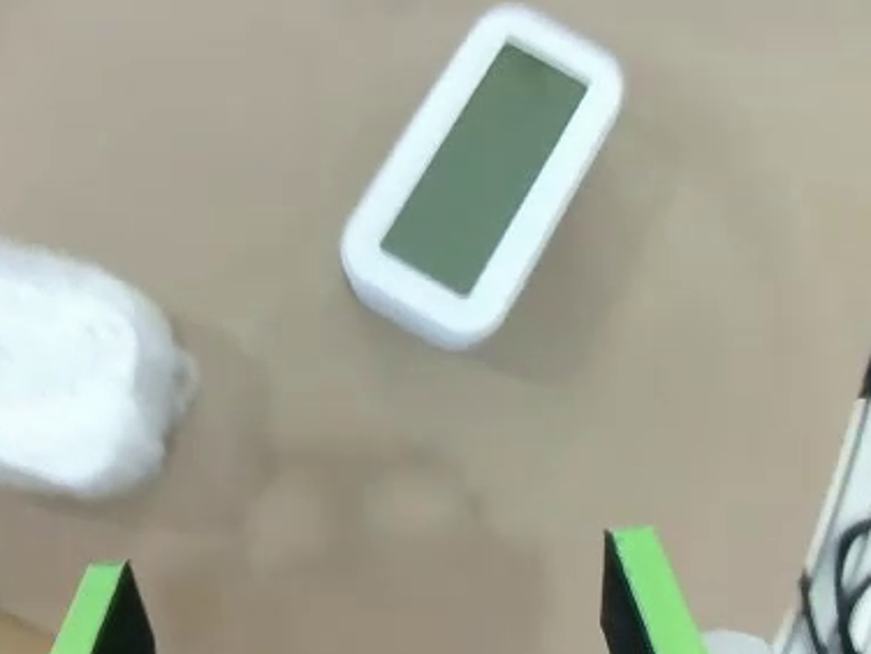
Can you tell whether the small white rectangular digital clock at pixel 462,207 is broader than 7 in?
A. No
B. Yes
A
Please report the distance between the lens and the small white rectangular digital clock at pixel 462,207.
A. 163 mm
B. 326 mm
B
